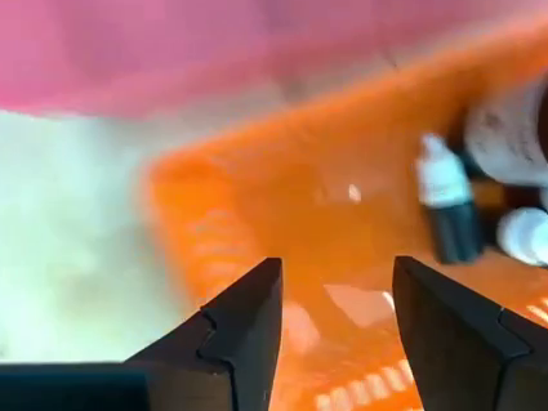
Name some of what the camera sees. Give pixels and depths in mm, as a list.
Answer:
- orange plastic tray [284,223]: 163 mm
- small black-capped bottle [445,209]: 148 mm

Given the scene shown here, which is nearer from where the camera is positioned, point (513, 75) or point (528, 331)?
point (528, 331)

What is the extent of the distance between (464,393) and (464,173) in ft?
0.332

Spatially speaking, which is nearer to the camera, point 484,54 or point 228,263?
point 484,54

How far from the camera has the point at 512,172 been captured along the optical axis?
122mm

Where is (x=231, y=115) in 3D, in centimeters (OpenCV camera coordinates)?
(-1.6, -3.5, 16.4)

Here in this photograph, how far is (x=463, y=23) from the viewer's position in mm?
161

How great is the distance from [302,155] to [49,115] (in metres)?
0.096

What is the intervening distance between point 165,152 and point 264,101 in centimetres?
4.3

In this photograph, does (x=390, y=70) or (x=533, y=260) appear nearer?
(x=533, y=260)

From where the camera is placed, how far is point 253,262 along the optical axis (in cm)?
16.3

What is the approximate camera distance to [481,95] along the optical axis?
14.4cm

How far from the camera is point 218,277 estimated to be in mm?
127

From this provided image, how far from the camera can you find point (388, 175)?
0.162 m

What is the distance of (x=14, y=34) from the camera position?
0.529 ft

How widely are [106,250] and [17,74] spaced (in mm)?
73

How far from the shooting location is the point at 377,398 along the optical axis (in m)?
0.149

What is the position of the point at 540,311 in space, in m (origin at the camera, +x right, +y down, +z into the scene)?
(0.104, 0.041, 0.154)
